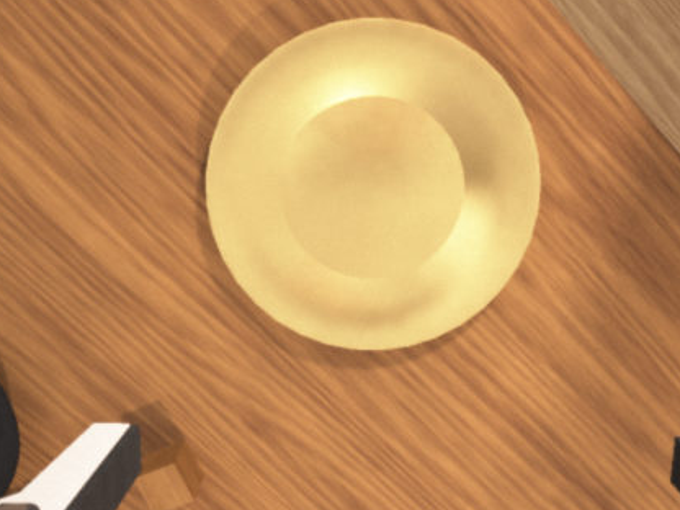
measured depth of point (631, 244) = 445 millimetres
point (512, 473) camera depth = 488 millimetres
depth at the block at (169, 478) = 459 millimetres
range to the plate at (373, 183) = 435 millimetres
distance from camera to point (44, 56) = 423 millimetres
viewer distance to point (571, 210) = 441 millimetres
